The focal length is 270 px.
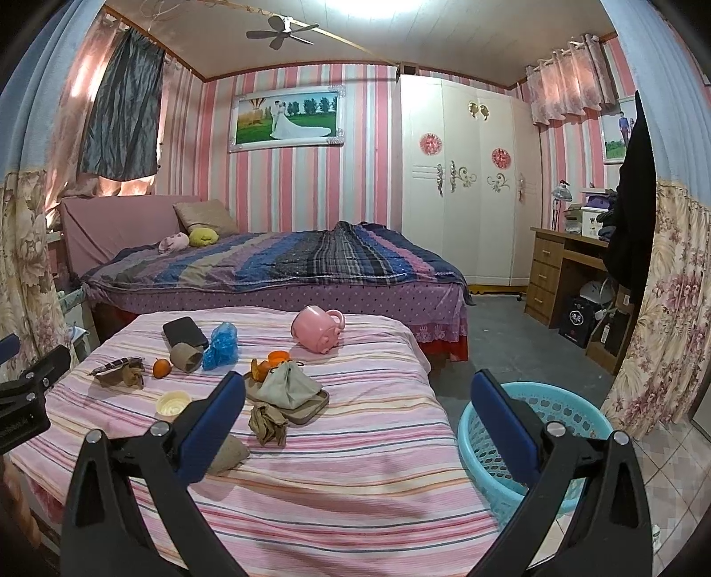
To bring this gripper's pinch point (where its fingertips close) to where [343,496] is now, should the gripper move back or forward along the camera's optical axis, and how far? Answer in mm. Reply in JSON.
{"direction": "forward", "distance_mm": 85}

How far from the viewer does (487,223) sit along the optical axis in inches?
94.33

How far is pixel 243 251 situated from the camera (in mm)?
1516

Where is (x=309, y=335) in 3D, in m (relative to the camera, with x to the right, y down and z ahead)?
(-0.086, 0.079, 0.489)

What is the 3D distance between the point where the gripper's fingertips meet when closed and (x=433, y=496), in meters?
0.21

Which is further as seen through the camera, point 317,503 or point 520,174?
point 520,174

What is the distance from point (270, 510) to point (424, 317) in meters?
0.98

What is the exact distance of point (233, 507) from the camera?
0.616 feet

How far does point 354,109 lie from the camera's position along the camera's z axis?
8.479ft

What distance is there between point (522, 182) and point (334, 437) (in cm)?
292.7

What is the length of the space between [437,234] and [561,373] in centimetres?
164.1

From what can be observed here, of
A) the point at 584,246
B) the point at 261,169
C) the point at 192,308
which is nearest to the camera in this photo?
the point at 192,308

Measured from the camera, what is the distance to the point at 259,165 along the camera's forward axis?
2.73m

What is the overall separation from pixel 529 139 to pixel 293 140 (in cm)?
259.6

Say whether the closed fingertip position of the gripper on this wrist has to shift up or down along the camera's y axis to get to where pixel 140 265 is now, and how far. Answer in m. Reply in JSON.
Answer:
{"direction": "up", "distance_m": 0.192}

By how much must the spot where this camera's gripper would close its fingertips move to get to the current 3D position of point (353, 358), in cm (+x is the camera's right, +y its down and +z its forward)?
(-0.6, 8.4, 35.0)

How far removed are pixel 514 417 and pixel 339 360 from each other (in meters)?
0.42

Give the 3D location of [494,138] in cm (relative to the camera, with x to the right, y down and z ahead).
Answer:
(137.1, -152.5, 216.3)

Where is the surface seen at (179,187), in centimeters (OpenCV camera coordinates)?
(-194.9, -114.9, 240.9)

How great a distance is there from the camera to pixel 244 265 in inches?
47.13

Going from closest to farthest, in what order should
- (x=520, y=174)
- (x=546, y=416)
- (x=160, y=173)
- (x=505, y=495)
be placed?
(x=505, y=495)
(x=546, y=416)
(x=160, y=173)
(x=520, y=174)

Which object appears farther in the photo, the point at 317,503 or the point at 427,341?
the point at 427,341

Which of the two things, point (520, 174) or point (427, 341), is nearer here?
point (427, 341)

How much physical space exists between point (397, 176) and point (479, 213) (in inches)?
36.22

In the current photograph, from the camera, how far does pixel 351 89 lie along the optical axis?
250.5 centimetres

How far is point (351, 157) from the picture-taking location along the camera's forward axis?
9.051 ft

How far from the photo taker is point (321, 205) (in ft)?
9.53
